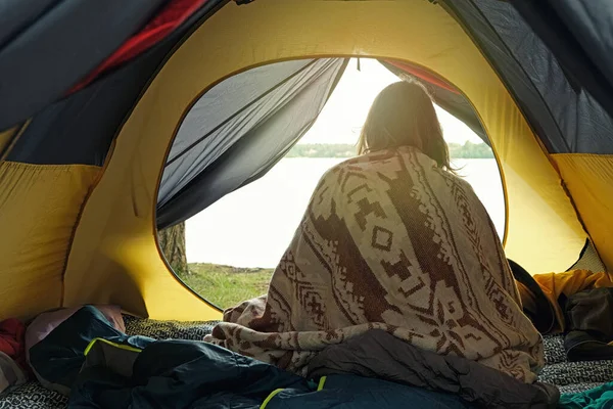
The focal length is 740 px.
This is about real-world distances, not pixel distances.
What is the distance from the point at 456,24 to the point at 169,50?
0.87 meters

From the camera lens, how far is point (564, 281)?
2.24 metres

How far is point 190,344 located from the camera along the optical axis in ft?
4.77

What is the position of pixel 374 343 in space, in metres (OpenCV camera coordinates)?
(0.13, 0.26, 1.42)

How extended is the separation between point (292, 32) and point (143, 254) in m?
0.85

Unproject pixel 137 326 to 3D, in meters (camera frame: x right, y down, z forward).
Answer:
(-0.50, 0.36, 2.22)

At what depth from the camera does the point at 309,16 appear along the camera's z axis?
7.50ft

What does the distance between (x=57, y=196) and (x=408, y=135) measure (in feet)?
3.10

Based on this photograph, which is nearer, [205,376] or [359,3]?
[205,376]

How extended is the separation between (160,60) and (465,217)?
1.10m

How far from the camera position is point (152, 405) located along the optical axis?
52.7 inches

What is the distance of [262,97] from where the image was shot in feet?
8.84

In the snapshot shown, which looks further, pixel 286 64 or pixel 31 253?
pixel 286 64

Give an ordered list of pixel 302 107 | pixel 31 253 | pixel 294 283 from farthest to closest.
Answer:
pixel 302 107 > pixel 31 253 > pixel 294 283

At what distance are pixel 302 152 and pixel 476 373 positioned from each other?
7.32 meters

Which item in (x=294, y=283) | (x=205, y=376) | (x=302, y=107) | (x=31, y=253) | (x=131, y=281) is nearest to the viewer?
(x=205, y=376)

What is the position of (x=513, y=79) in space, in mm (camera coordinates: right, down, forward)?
(586, -355, 2109)

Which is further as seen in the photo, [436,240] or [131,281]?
[131,281]

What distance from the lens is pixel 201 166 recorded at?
108 inches

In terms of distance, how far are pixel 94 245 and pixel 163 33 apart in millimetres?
1125

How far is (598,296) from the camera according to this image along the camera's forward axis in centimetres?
209

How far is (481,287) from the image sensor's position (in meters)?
1.56

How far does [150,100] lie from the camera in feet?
7.47
